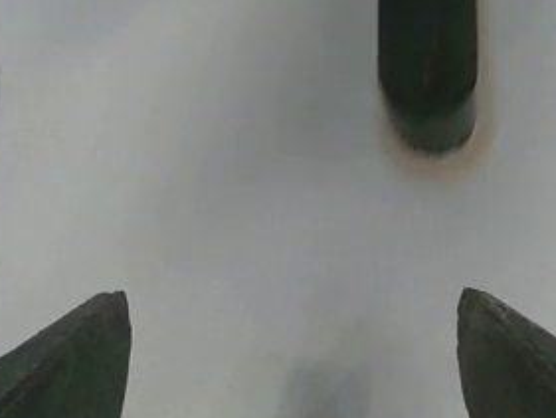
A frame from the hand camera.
**Question:** Guess how far the surface at [204, 361] is from the lens.
**Answer:** Somewhere near 0.273 m.

**Question:** I'm wondering how far the surface at [204, 361] is from the surface at [147, 393].
**Answer:** ~0.025 m

**Question:** What distance separates the surface at [66, 6] from the camera?
**Answer:** I'd say 0.306 m.

**Question:** Is the surface at [283, 24] nearer than 0.5 m to the camera or not? Yes or no?
**Answer:** Yes

**Question:** What's nearer the camera in this picture, the surface at [107, 383] or the surface at [157, 88]?
**Answer:** The surface at [107, 383], by the look of it.

**Question:** Quick one: depth of the surface at [529, 161]?
**Answer:** It's roughly 0.253 m from the lens.

**Question:** For this image, determine the depth of the surface at [147, 393].
**Answer:** Estimated at 0.277 m.

